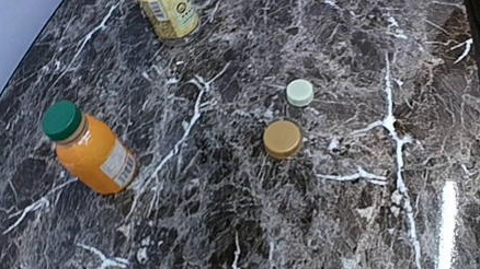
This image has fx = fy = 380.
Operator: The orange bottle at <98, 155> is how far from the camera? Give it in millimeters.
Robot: Approximately 359 mm
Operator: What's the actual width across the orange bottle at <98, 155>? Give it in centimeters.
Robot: Approximately 6.1 cm
